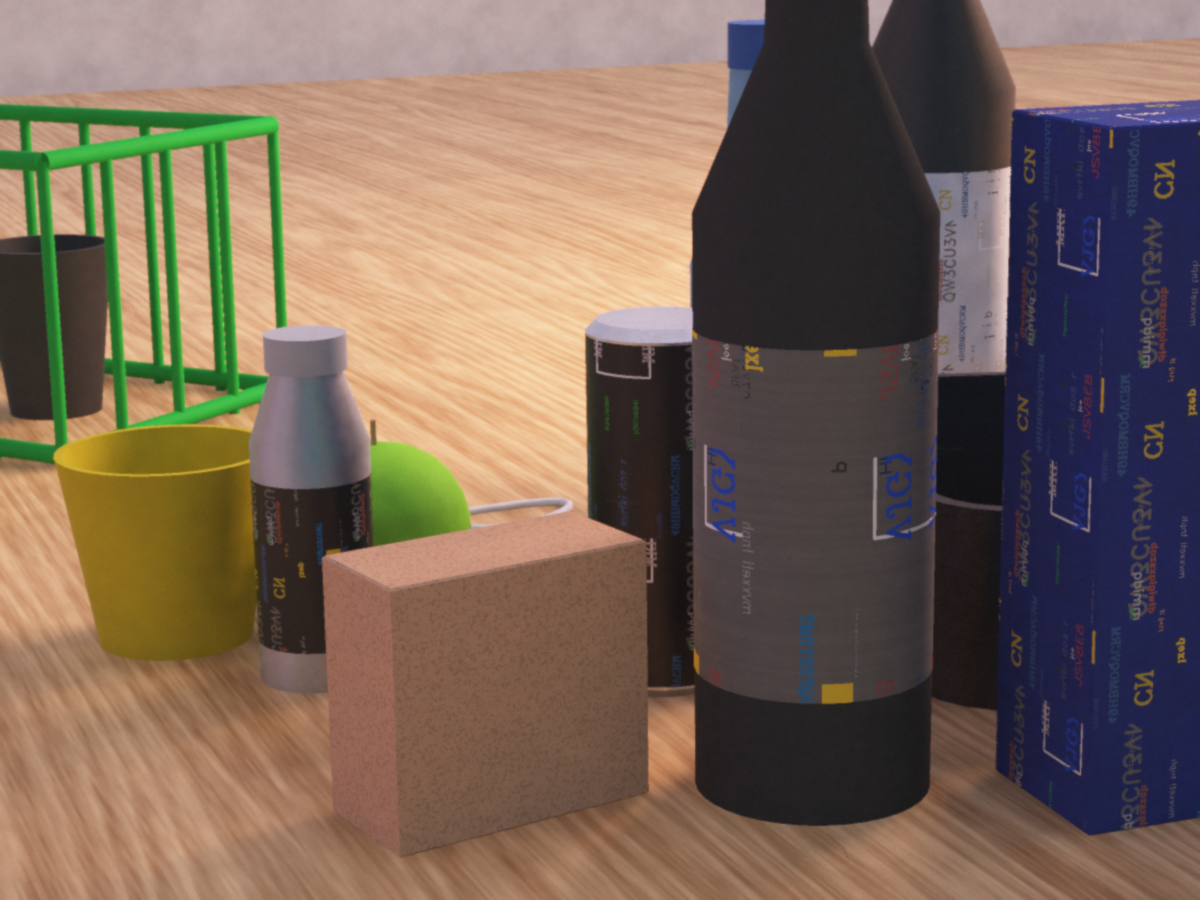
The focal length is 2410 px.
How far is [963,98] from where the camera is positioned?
3.614 feet

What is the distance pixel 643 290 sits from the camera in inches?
66.56

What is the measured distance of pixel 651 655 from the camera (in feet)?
2.805

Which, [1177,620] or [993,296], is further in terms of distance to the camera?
[993,296]

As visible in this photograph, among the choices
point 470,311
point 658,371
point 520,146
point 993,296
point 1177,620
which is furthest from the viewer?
point 520,146

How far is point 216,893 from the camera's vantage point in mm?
702

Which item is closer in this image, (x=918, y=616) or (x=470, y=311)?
(x=918, y=616)

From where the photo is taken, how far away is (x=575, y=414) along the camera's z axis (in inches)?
51.60

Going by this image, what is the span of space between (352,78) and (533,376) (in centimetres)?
211.0

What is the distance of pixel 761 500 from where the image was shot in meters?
0.725

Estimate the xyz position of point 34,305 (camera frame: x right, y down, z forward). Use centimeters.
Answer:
(-30.4, -7.8, 129.3)

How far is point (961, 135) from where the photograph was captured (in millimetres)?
1106

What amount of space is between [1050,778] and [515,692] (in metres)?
0.170

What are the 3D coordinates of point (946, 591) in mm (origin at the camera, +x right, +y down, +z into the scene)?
(122, 50, 844)

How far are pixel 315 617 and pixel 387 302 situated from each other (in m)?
0.812

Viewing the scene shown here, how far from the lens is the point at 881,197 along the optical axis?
707 mm

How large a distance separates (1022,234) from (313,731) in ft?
0.975
